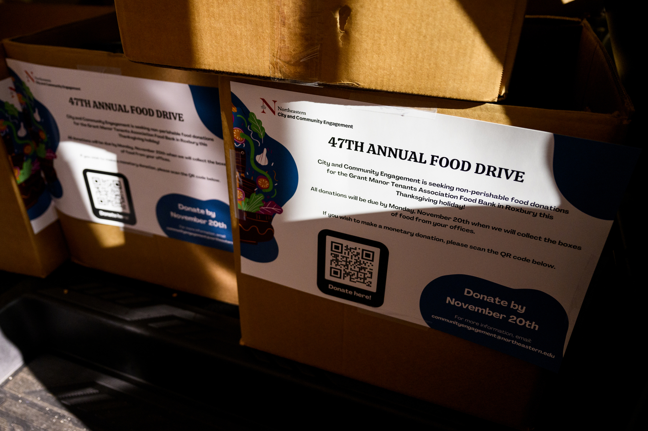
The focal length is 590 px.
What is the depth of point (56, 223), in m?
1.032
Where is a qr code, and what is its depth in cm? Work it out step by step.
Position in the image: (352, 263)
Opposite edges: (326, 248), (376, 277)
Apparent size = √((376 − 326)² + (277 − 248)²) = 58 px
Actual size ≈ 7.2 cm
Depth = focal length × actual size ÷ apparent size = 590 × 7.2 ÷ 58 = 73.2 cm
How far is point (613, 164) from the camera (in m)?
0.556
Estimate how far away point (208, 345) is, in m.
0.924
